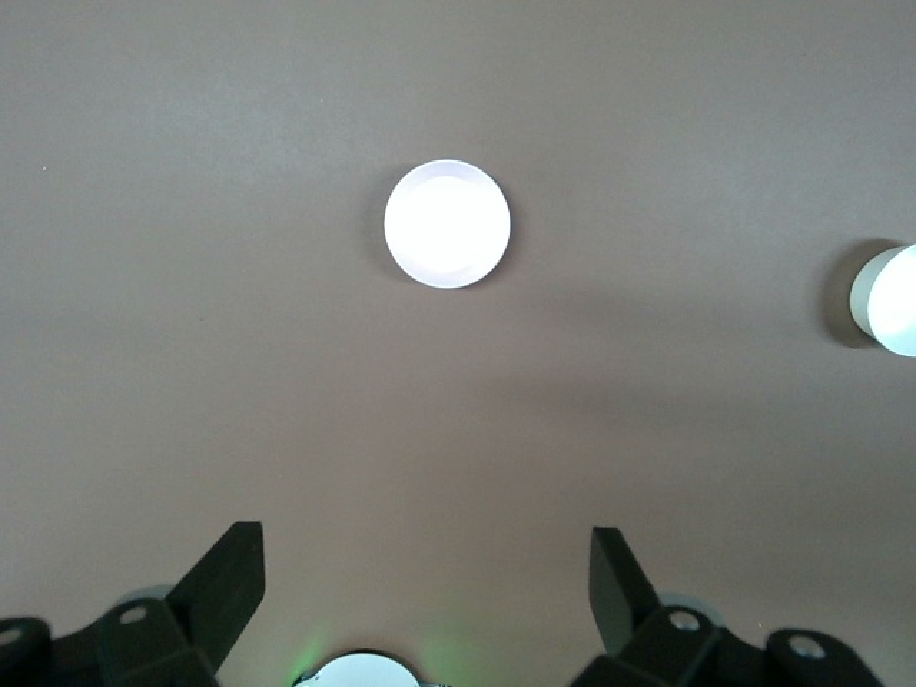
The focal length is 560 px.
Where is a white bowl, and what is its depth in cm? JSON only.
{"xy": [890, 298], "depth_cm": 54.7}
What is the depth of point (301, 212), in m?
0.566
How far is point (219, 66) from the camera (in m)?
0.532
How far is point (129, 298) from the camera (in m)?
0.582
